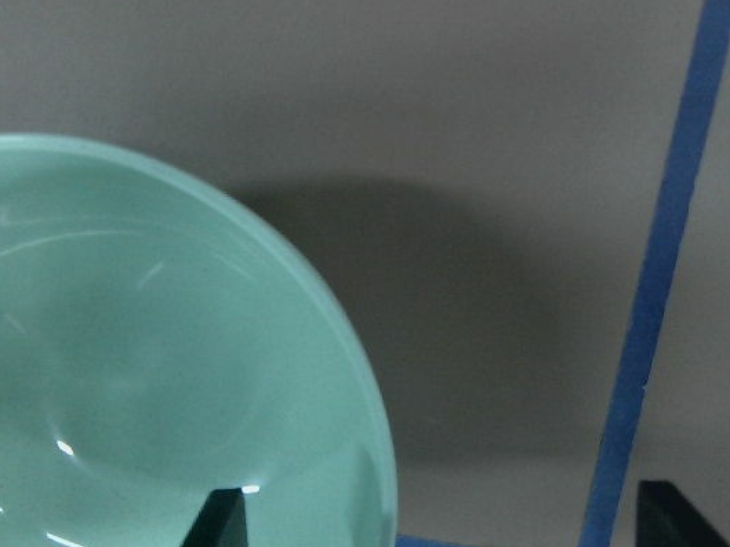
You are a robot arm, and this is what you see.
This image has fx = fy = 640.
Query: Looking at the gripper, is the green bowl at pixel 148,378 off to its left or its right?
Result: I'm going with left.
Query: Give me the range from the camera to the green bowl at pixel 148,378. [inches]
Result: The camera is 7.6 inches from the green bowl at pixel 148,378.
